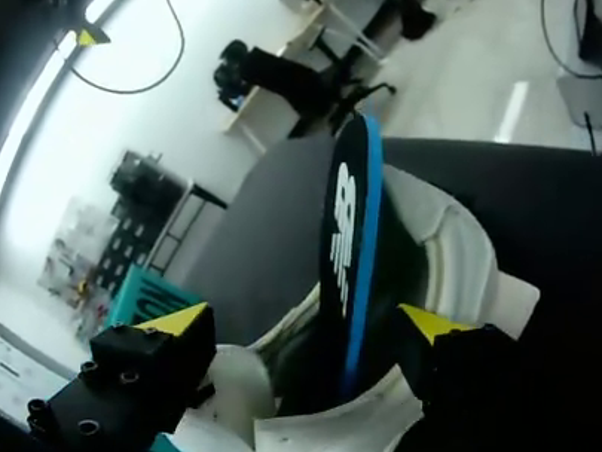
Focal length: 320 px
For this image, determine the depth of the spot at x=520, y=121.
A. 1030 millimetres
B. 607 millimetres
A
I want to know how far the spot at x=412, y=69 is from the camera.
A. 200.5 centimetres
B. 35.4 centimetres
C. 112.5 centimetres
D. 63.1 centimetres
A
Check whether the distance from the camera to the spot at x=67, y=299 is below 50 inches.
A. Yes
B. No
B
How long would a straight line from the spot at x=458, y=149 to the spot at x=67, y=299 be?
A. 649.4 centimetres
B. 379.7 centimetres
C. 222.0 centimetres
B
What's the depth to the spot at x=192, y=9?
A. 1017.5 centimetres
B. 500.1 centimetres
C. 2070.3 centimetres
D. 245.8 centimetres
D
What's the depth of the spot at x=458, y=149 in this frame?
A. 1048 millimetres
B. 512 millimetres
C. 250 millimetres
C
